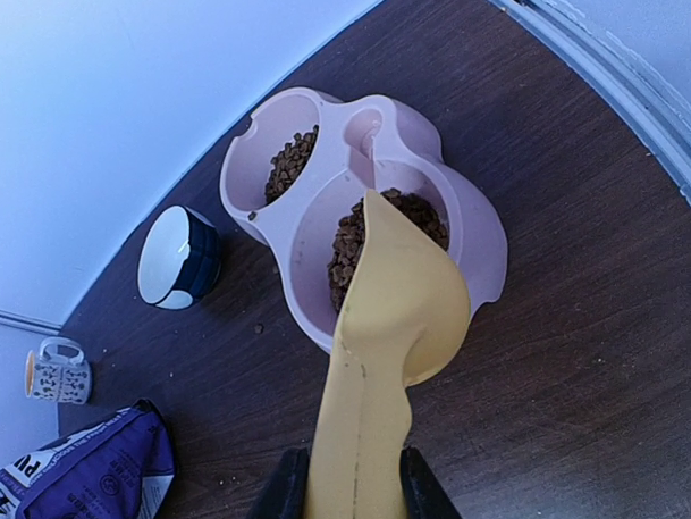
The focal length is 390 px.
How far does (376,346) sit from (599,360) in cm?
16.5

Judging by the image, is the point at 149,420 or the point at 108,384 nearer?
the point at 149,420

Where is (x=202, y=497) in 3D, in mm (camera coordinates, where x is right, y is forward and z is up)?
(-153, 337, -254)

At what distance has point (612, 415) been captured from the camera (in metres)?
0.171

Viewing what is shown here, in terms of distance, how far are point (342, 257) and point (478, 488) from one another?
0.187 meters

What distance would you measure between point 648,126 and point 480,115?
132mm

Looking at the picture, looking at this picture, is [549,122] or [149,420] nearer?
[549,122]

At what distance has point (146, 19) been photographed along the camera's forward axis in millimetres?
356

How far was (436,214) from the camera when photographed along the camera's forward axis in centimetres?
25.6

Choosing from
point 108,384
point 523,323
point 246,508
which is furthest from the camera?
point 108,384

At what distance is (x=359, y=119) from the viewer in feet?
0.928

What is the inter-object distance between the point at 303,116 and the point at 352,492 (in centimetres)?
35.3

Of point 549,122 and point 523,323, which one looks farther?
point 549,122

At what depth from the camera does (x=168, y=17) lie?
0.364 metres

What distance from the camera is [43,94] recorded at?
14.78 inches

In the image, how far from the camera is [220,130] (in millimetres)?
522

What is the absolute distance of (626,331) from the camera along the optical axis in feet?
0.590

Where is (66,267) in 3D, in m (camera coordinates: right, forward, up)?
(-0.584, 0.661, -0.017)

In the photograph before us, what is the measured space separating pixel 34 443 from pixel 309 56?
3.272 feet

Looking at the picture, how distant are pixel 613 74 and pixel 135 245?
26.83 inches

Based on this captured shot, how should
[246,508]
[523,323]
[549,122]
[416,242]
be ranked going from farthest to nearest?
[246,508] → [549,122] → [523,323] → [416,242]

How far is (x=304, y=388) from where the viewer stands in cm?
30.3

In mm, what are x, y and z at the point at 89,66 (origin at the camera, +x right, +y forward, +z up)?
(-328, 374, 246)
